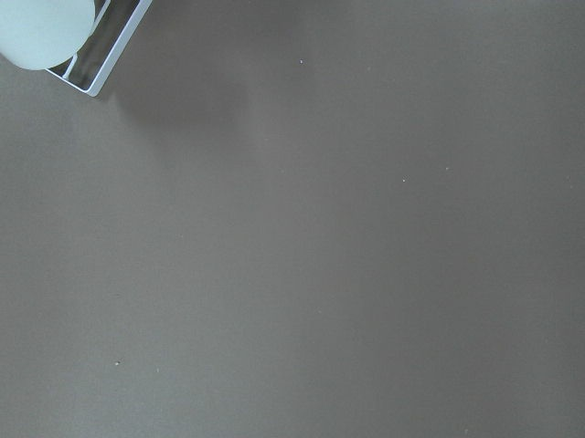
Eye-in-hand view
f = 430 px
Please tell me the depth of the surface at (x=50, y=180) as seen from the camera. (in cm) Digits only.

38.2

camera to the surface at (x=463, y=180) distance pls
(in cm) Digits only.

37.2

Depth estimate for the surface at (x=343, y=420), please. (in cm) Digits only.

38.5

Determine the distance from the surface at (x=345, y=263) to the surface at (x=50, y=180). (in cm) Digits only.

27.6

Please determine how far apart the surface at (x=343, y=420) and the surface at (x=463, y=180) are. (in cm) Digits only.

24.0

